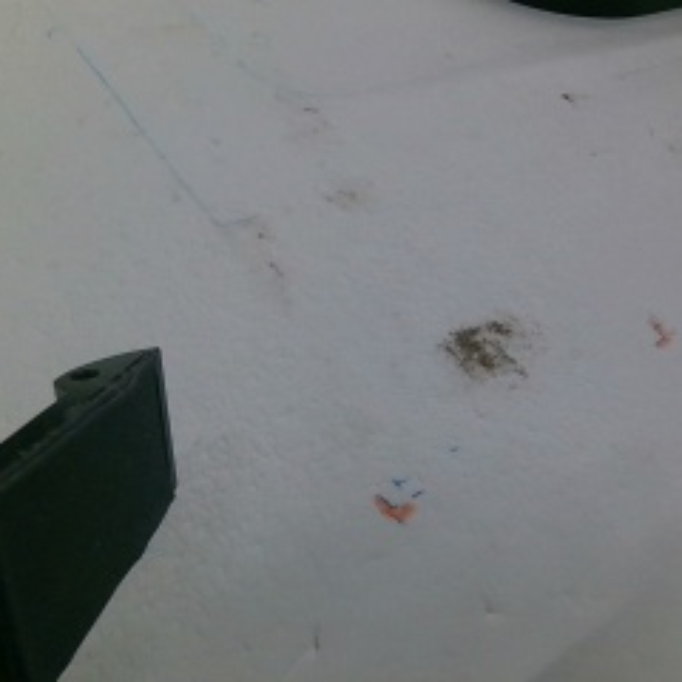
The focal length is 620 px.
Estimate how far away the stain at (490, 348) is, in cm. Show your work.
Physical span: about 1.9 cm
Edge pixels: (447, 352), (515, 347)
Span in pixels = sqrt((515 - 447)^2 + (352 - 347)^2) = 68 px
Depth = focal length * physical span / span in pixels = 620 * 1.9 / 68 = 17.3 cm
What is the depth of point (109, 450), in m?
0.075
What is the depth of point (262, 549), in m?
0.125
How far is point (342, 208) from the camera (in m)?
0.199
